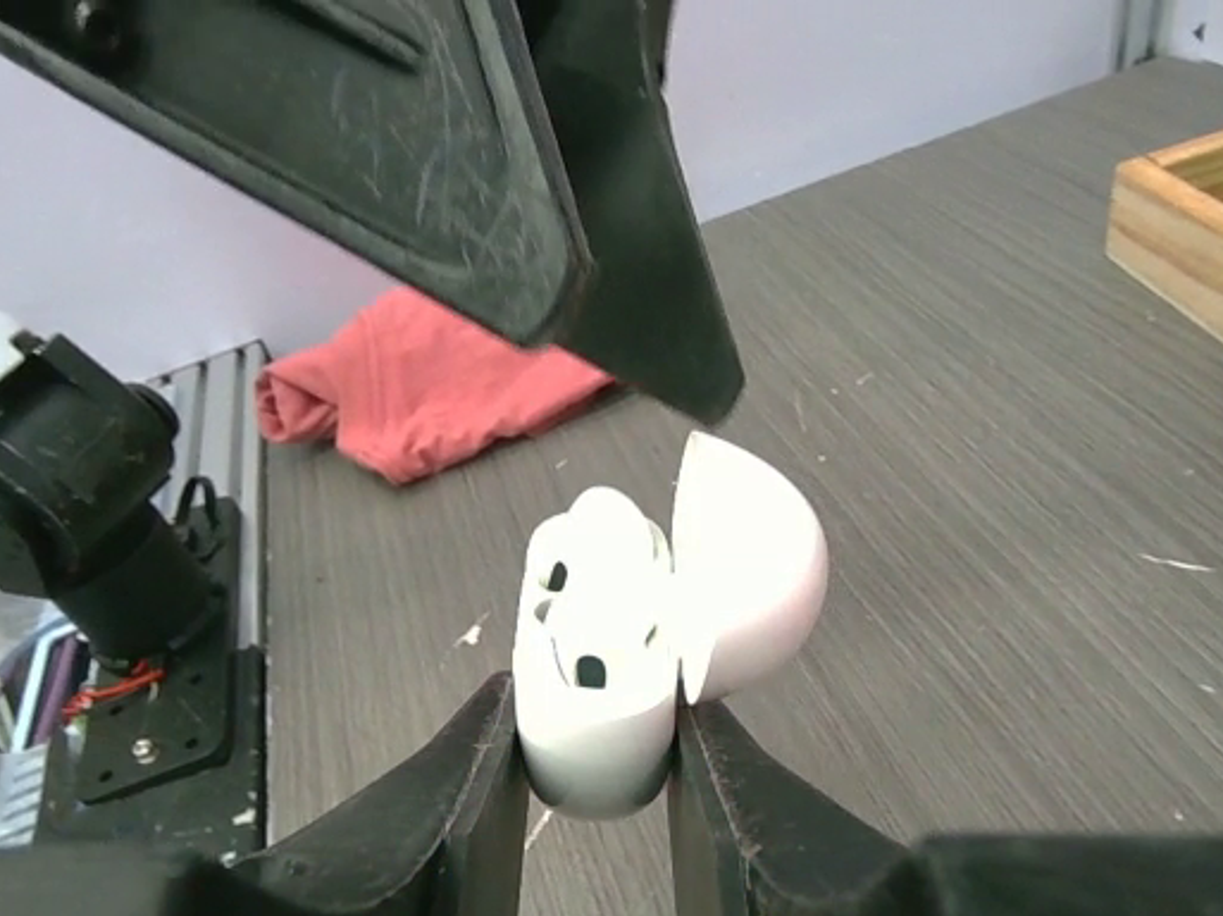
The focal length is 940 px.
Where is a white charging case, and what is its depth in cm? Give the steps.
Position in the image: (632, 619)
Edge pixels: (521, 739), (781, 473)
Apparent size = sqrt((781 - 521)^2 + (739 - 473)^2) = 372 px
Real size: about 4.8 cm
Distance = focal length * real size / apparent size = 940 * 4.8 / 372 = 12.1 cm
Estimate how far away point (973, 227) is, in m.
0.573
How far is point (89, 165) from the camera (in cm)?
60.4
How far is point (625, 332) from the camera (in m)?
0.194
